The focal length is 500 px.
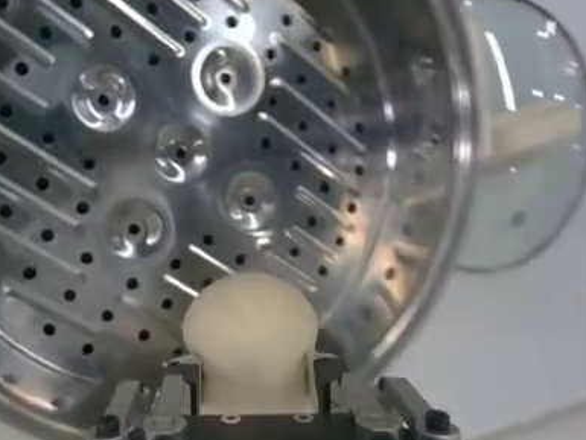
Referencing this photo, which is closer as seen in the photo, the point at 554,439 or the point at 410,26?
the point at 410,26

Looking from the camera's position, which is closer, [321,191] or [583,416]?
[321,191]

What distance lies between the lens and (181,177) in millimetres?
292

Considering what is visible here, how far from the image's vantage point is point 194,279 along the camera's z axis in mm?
298

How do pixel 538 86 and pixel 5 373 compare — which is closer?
pixel 5 373

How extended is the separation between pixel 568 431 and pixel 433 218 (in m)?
0.444

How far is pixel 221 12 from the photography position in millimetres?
295

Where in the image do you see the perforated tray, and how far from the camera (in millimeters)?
(32, 146), 256 millimeters

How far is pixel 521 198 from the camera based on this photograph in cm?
58.9

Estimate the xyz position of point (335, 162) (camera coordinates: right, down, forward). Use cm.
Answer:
(2.6, -3.7, 33.4)

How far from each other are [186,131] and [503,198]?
16.07 inches

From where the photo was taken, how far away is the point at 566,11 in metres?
0.597

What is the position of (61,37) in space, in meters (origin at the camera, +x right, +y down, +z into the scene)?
(-0.123, -0.097, 0.259)

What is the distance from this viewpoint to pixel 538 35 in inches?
23.02

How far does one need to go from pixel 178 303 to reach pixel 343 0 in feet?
0.686

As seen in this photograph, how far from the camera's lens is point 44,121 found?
25.8 cm

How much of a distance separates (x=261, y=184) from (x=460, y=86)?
0.122m

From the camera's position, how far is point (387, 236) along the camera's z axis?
1.103 feet
